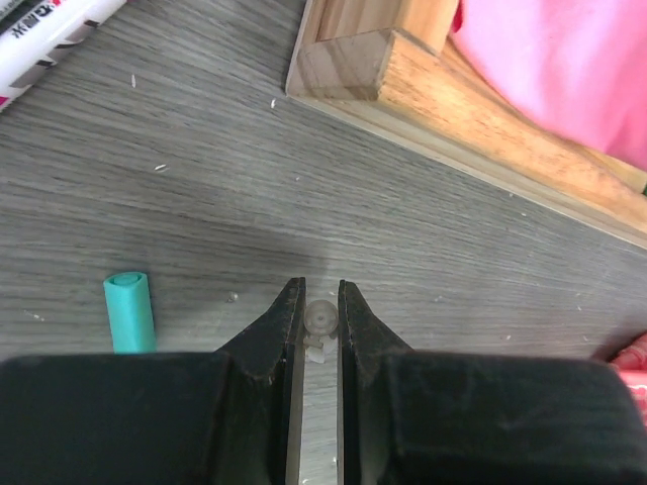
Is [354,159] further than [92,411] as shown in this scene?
Yes

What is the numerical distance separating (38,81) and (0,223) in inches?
1.53

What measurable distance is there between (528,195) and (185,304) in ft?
0.587

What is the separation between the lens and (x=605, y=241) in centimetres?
30.7

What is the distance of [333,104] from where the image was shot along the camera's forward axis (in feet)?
0.390

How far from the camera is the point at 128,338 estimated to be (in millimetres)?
122

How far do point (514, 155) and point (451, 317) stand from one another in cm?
12.5

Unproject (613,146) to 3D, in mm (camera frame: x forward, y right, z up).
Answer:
(223, 165, 56)

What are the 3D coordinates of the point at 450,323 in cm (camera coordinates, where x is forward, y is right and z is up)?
(22.9, 7.3, -4.6)

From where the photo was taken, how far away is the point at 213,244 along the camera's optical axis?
137 millimetres

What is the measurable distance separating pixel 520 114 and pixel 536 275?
174mm

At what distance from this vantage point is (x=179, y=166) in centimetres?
12.4

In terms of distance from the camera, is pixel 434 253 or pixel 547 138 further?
pixel 434 253

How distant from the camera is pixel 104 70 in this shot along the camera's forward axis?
0.346 feet

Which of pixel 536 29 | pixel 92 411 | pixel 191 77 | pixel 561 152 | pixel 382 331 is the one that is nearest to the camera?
pixel 92 411

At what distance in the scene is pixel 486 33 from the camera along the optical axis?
155mm

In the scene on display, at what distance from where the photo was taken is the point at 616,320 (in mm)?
376

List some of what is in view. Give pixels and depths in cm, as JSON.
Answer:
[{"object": "teal cap", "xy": [128, 311], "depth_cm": 11.9}, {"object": "small pale translucent pen cap", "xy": [321, 317], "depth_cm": 12.5}]
